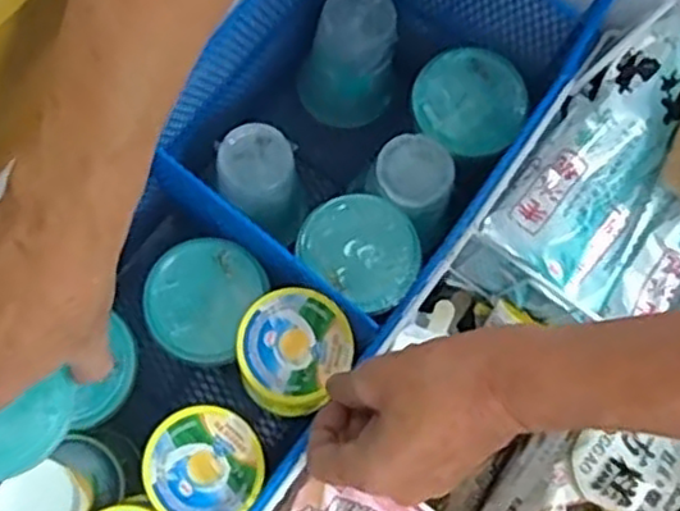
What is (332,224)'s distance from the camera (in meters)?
0.601

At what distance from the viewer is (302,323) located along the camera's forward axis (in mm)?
531

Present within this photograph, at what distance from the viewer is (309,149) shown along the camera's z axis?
0.774 meters

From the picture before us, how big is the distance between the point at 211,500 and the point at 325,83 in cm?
35.9

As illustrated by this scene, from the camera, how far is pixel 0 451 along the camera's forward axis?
16.79 inches

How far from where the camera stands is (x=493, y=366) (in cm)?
39.5

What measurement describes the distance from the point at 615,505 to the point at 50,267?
1.234ft

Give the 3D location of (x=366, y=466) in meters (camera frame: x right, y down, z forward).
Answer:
(0.012, 0.107, 0.423)

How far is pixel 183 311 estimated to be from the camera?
1.881 ft

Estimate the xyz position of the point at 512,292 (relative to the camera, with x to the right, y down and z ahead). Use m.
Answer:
(0.119, 0.025, 0.594)

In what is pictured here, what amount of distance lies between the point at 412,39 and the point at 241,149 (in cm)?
19.9

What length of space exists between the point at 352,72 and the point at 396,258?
0.171 m

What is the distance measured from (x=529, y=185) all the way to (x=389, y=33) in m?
0.189

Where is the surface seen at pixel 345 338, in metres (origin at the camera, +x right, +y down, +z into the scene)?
(0.001, 0.053, 0.532)

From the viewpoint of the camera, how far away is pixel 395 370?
42.9 centimetres

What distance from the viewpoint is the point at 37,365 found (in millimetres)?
366

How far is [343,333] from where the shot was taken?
53.3 centimetres

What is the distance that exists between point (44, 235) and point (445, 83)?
0.394 meters
